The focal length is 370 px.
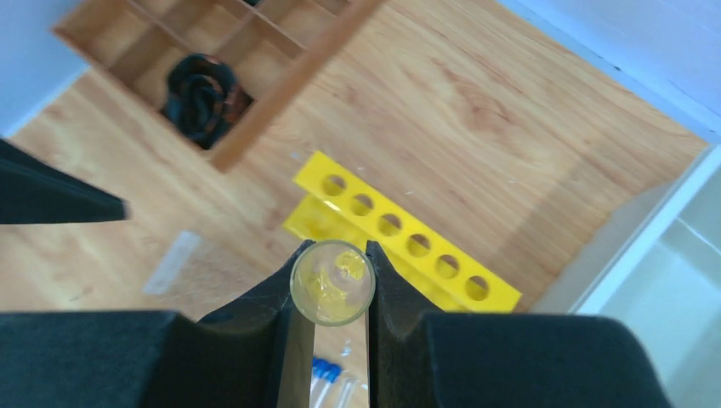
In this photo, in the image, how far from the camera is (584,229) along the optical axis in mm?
427

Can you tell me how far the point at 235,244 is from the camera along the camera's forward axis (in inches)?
16.50

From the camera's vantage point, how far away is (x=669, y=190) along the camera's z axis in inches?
11.75

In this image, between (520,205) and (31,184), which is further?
(520,205)

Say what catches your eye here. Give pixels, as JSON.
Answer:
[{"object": "clear glass tube", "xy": [332, 283]}]

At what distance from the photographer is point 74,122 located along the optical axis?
45.1cm

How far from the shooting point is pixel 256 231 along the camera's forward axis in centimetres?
42.3

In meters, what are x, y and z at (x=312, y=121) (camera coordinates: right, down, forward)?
(-0.056, -0.100, 0.455)

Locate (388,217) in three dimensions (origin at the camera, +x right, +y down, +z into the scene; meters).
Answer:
(0.029, 0.014, 0.342)

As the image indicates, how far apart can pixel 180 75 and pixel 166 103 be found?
0.035m

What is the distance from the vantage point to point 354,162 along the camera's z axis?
0.443m

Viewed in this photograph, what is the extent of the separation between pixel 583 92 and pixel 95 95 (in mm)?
625

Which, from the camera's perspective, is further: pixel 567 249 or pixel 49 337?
pixel 567 249

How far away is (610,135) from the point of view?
45.5 cm

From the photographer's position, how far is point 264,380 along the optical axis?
0.217 feet

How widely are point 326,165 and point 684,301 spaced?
426mm

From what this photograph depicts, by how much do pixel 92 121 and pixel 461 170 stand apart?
1.513 ft

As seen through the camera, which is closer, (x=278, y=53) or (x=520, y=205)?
(x=520, y=205)
